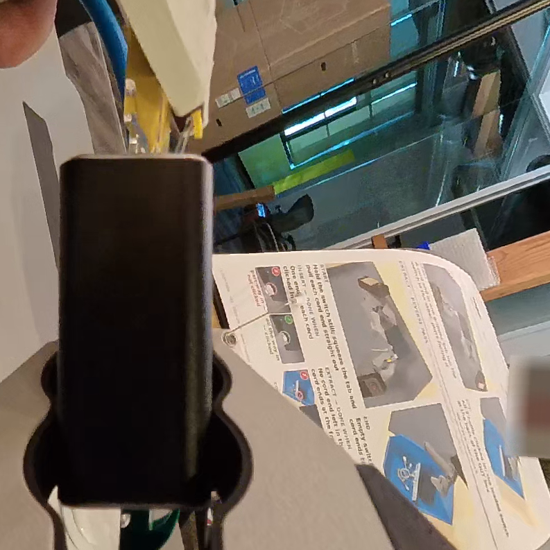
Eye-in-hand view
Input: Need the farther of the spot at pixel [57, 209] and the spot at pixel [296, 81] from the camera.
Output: The spot at pixel [296, 81] lies farther out.
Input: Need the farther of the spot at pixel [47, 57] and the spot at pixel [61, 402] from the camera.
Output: The spot at pixel [47, 57] lies farther out.
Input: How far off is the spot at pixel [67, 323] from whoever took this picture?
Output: 3.6 in from the camera.
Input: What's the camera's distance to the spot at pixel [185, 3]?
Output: Somewhere near 4.2 in.
